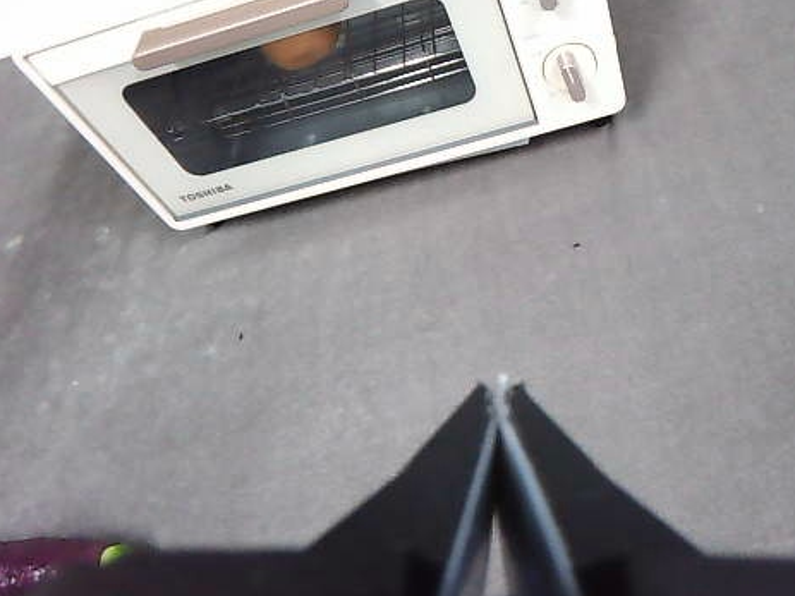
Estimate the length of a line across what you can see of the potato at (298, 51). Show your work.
Physical size ≈ 4.6 cm
Edges: (270, 60), (337, 40)
Size in pixels = √((337 − 270)² + (60 − 40)²) = 70 px
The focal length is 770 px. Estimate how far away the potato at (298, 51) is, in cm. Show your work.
Depth = focal length × physical size / size in pixels = 770 × 4.6 / 70 = 50.6 cm
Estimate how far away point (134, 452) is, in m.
0.512
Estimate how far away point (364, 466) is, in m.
0.464
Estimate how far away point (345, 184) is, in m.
0.581
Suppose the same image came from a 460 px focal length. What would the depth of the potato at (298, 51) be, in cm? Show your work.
Depth = focal length × physical size / size in pixels = 460 × 4.6 / 70 = 30.2 cm
